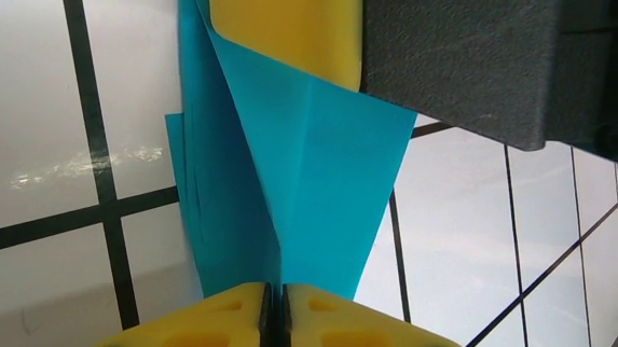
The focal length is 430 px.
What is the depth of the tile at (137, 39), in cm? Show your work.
True size ≈ 2.0 cm
Edge pixels: (91, 41), (176, 38)
Size in the image = sqrt((176 - 91)^2 + (41 - 38)^2) = 85 px
Depth = focal length * true size / size in the image = 430 * 2.0 / 85 = 10.1 cm
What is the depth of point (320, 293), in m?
0.084
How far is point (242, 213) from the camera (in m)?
0.113
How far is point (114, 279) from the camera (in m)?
0.094
